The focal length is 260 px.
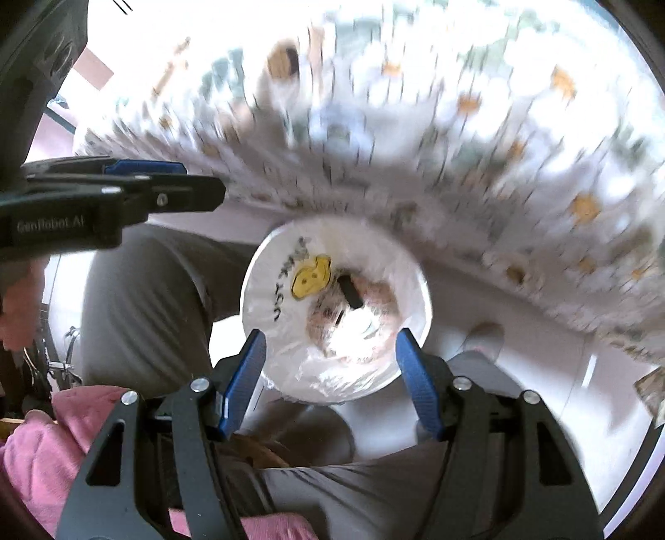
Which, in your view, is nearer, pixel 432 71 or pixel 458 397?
pixel 458 397

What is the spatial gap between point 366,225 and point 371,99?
0.193m

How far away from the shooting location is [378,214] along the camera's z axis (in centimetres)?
27.3

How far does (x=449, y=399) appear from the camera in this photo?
0.070 metres

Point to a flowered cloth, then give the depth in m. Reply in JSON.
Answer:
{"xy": [499, 146], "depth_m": 0.105}

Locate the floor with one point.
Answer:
[540, 374]

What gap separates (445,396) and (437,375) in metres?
0.011

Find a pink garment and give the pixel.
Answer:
(38, 440)

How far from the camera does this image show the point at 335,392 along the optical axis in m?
0.315

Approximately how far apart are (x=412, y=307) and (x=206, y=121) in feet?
1.132

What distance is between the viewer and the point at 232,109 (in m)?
0.167

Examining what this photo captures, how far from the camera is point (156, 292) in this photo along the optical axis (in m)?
0.248

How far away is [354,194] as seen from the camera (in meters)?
0.235

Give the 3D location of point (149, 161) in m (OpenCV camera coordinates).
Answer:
(-0.123, -0.075, 0.129)

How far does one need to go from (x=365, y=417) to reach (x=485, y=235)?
0.503 metres

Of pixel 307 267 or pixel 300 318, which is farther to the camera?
pixel 300 318

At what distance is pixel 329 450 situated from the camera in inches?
16.29

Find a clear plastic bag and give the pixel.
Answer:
[270,266]

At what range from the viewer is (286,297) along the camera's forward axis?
1.516 ft

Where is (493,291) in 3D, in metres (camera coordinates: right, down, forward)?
(0.377, 0.044, 0.503)

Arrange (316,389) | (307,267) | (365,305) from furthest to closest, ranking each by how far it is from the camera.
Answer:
1. (365,305)
2. (307,267)
3. (316,389)
